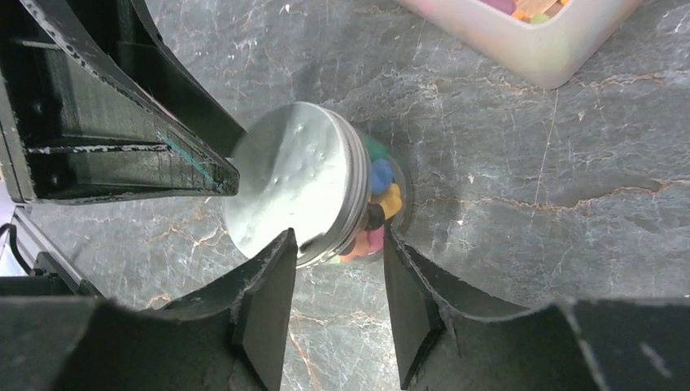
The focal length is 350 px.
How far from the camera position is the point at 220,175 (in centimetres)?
16.4

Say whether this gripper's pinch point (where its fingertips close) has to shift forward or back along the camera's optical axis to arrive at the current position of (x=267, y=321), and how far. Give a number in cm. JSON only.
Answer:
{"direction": "back", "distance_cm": 6.6}

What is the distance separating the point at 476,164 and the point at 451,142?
0.02 metres

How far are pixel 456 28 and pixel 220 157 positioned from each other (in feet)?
0.47

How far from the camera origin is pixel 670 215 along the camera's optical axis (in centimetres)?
14.2

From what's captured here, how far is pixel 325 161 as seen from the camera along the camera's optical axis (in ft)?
0.52

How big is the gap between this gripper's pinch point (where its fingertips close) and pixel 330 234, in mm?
5

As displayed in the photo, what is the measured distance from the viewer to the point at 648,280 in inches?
5.60

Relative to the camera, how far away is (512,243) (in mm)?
173

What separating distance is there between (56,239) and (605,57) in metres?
0.66

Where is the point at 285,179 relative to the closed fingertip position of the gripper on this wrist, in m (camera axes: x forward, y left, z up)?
(0.023, 0.027, 0.025)

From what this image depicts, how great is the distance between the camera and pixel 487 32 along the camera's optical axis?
0.525 feet

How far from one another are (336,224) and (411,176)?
75mm

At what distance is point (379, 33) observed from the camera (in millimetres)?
240

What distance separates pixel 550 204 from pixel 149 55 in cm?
22.0

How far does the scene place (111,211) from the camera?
429mm

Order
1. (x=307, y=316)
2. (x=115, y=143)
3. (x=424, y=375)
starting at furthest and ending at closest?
(x=307, y=316) > (x=115, y=143) > (x=424, y=375)

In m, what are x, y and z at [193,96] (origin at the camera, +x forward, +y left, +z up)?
(0.202, 0.087, 0.058)

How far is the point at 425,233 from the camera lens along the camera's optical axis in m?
0.20

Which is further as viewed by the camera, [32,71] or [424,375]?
[32,71]

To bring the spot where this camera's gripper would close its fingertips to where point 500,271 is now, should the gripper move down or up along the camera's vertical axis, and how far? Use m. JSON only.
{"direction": "down", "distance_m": 0.020}

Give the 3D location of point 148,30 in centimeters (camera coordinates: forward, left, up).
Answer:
(18.8, 10.5, 8.9)

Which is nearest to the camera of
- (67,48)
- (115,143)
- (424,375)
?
(424,375)

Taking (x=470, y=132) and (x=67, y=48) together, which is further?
(x=470, y=132)

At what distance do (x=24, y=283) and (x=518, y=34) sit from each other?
0.58 m

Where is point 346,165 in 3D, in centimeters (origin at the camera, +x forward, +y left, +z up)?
(15.3, -0.1, 1.3)

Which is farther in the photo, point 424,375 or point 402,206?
point 402,206
